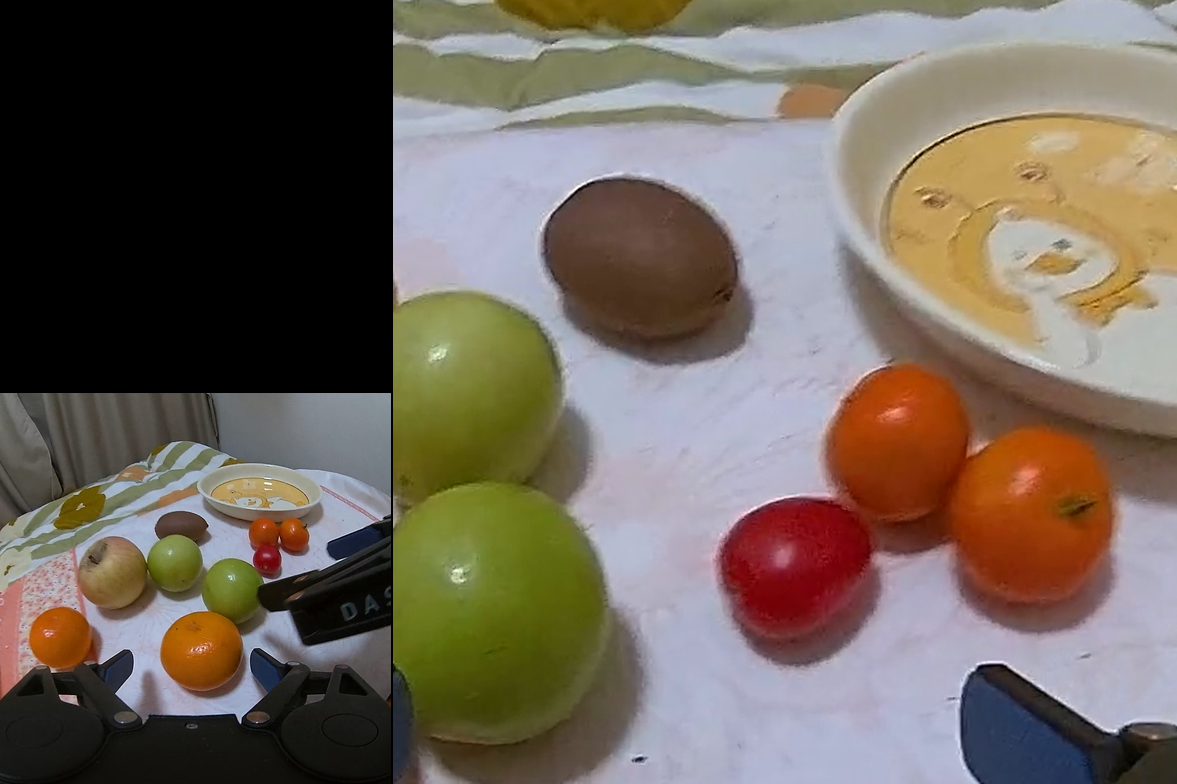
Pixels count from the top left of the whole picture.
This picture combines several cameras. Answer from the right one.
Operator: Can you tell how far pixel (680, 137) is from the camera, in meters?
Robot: 0.356 metres
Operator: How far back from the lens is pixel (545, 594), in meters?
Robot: 0.172 metres
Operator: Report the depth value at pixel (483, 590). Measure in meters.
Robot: 0.167 metres
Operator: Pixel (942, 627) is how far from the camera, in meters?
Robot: 0.209 metres
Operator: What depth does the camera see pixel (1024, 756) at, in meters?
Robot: 0.113 metres
